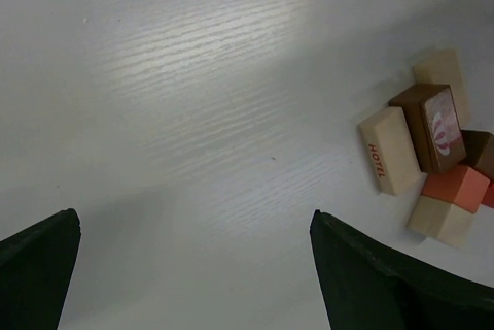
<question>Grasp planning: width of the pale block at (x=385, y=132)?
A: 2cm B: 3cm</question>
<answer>B: 3cm</answer>
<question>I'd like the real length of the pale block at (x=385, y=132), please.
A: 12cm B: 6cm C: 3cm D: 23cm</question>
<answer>B: 6cm</answer>
